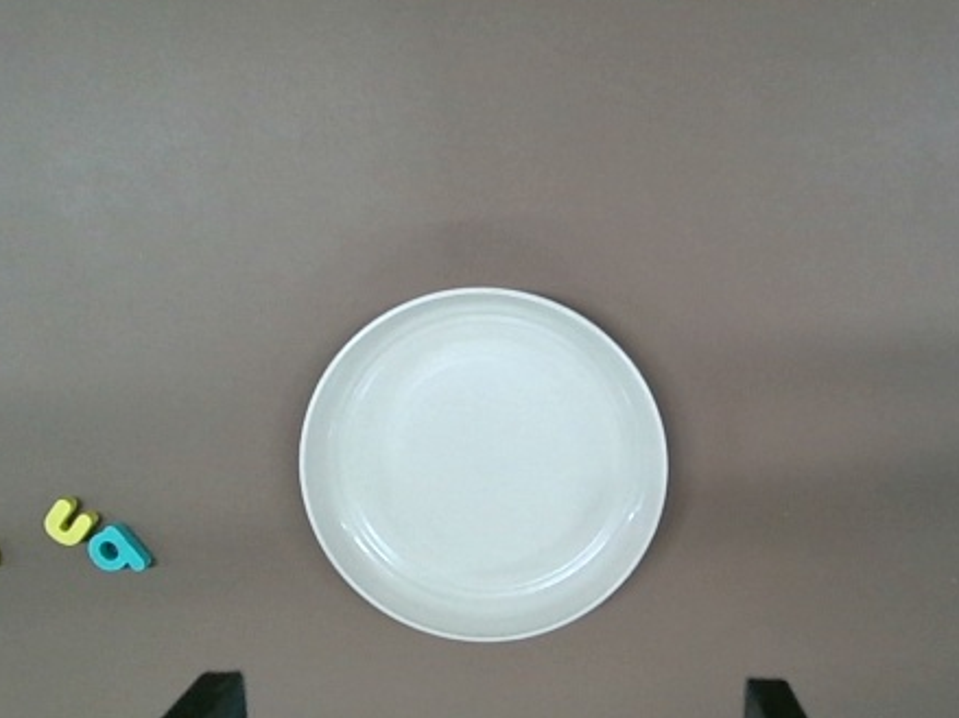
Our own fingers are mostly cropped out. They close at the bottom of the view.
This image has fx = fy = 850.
Please estimate the fingertips' distance from the beige plate @ (x=483, y=463). I need it in cm. Number only.
31.7
